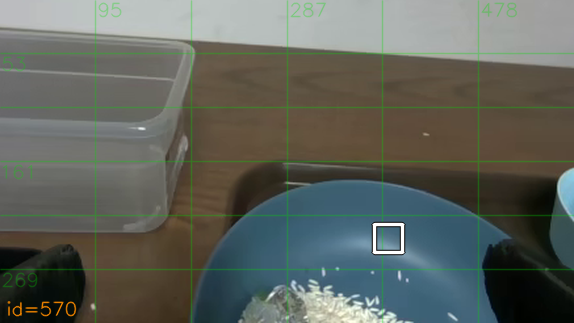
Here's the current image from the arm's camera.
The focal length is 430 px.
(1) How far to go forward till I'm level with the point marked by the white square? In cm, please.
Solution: 15.8 cm.
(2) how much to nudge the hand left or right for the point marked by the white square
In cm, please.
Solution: 7.2 cm right.
